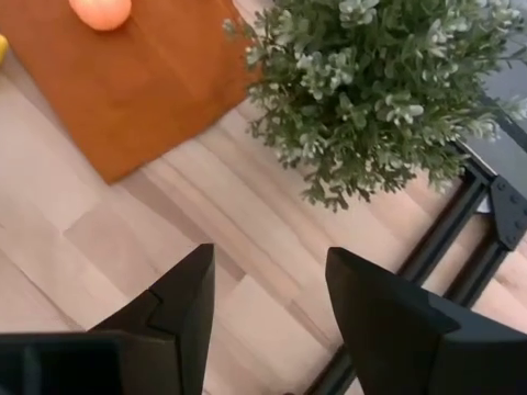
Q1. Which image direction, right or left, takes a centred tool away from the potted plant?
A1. Left.

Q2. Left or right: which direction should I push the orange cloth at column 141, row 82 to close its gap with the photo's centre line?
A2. Right.

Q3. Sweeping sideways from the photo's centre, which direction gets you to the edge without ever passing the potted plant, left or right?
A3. Left.

